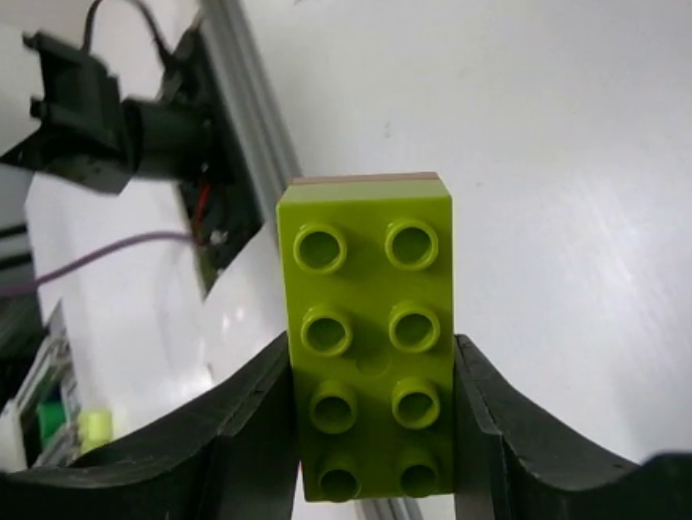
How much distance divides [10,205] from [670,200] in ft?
9.240

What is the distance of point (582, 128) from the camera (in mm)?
254

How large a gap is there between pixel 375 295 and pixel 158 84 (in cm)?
52.9

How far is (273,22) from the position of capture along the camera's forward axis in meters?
0.443

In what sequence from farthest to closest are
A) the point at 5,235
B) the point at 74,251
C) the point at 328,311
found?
the point at 5,235
the point at 74,251
the point at 328,311

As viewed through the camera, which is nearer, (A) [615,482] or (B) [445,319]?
(A) [615,482]

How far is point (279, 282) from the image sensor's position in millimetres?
438

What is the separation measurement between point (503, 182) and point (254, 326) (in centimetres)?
24.4

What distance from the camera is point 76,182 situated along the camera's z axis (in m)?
0.436

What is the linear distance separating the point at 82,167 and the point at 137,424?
0.334m

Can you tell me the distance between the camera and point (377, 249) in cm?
11.4

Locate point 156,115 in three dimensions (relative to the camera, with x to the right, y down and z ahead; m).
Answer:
(-0.136, -0.105, 0.463)

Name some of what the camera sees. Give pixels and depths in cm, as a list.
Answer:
- long lime green lego (368, 317): 11.8 cm

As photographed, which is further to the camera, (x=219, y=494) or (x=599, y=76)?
(x=599, y=76)

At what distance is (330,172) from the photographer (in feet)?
1.296

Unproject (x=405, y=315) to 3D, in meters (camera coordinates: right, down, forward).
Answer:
(0.012, 0.011, 0.117)

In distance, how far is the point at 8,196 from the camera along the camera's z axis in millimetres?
2606

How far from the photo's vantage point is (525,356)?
0.279 meters
